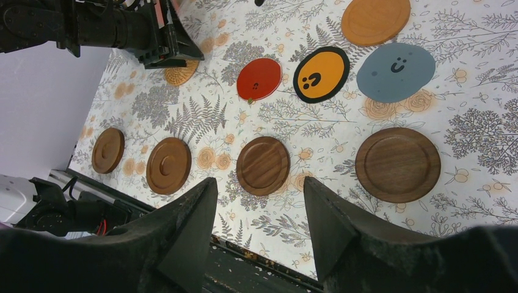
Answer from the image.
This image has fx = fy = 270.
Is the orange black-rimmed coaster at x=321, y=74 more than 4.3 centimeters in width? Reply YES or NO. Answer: YES.
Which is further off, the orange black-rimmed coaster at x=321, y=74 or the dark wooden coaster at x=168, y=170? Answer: The dark wooden coaster.
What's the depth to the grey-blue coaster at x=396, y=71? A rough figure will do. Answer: About 34 centimeters.
